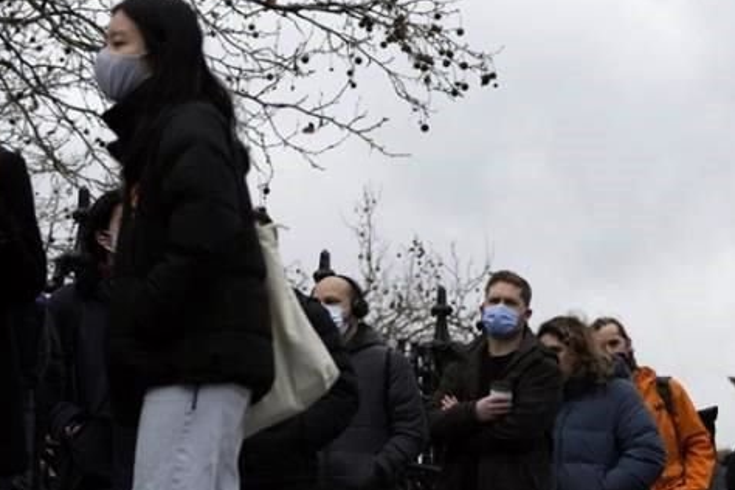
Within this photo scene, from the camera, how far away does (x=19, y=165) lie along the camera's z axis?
8.37 metres

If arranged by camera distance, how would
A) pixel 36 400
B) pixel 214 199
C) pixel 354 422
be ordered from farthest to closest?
pixel 354 422 > pixel 36 400 > pixel 214 199

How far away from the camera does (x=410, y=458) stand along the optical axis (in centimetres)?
1148

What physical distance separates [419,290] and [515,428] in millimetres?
42387

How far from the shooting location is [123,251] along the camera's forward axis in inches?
310

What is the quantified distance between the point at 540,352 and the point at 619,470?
29.6 inches

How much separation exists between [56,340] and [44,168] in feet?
26.2

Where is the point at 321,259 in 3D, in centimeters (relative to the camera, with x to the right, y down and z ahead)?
(-23, 7, 1425)

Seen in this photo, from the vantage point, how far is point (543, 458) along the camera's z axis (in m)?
11.9

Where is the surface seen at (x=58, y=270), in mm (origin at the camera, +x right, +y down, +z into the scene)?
(-1142, 95, 10716)

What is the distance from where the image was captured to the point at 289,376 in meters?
7.99

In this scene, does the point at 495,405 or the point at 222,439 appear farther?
the point at 495,405

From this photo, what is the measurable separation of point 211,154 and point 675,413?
275 inches

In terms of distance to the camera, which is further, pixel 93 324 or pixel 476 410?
pixel 476 410

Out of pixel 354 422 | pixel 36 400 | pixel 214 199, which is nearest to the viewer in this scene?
pixel 214 199

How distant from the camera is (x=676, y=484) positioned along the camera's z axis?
1422 cm

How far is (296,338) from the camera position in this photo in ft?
26.2

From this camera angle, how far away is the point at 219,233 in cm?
763

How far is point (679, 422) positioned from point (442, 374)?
52.2 inches

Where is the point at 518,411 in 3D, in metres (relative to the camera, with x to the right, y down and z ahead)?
(0.62, 0.68, 11.77)

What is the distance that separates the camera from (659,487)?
14.2 metres

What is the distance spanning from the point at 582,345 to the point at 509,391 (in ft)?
3.16

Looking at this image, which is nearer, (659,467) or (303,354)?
(303,354)
